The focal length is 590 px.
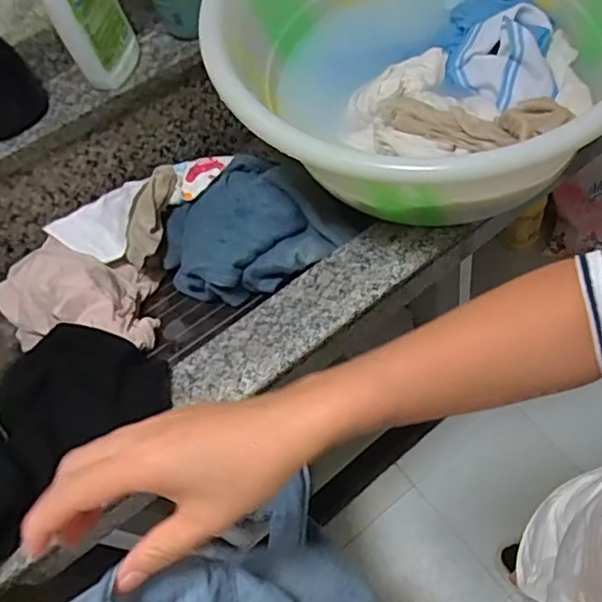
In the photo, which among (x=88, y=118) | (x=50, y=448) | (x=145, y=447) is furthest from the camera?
(x=88, y=118)

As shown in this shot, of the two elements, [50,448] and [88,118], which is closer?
[50,448]

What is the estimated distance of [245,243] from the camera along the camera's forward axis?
680 mm

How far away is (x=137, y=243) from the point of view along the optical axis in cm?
82.8

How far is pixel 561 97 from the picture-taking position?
62.0cm

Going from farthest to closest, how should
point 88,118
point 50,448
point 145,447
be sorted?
point 88,118 → point 50,448 → point 145,447

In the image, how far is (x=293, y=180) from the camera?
27.79 inches

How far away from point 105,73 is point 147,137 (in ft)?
0.413

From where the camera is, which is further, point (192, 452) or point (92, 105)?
point (92, 105)

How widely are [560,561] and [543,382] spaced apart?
0.384ft

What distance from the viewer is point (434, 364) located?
317 millimetres

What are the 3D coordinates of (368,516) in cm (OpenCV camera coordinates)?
(15.4, 46.0, 122.3)

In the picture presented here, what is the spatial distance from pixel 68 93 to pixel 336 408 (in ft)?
2.391

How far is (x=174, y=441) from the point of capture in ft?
0.996

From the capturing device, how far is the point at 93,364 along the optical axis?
59.2 cm

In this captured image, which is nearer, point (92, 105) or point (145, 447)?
point (145, 447)

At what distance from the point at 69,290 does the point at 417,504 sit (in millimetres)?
829

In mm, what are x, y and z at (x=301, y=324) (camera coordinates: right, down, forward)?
(8, 27, 617)

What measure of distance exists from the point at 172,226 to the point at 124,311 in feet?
0.504

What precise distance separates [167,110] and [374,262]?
18.21 inches

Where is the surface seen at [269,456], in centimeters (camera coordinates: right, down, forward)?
(-1.2, 8.0, 30.5)

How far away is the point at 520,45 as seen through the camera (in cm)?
61.0

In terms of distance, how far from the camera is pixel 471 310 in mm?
333
